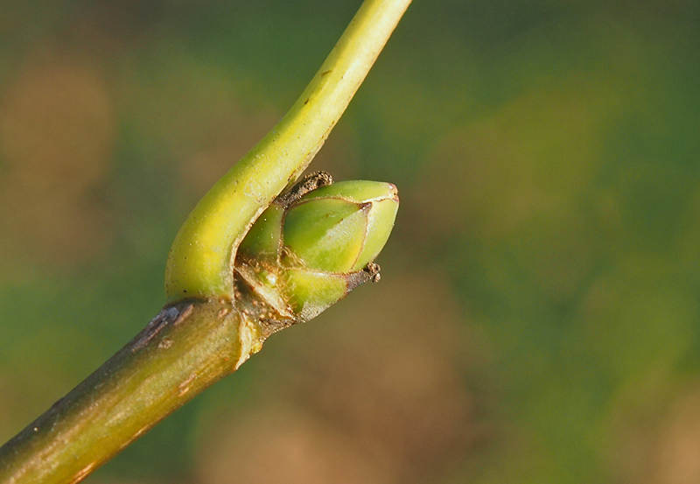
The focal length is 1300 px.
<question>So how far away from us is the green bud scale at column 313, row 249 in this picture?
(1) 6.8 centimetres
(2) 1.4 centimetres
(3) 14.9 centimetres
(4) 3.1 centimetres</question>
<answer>1</answer>
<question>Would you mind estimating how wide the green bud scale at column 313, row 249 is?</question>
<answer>0.6 centimetres</answer>
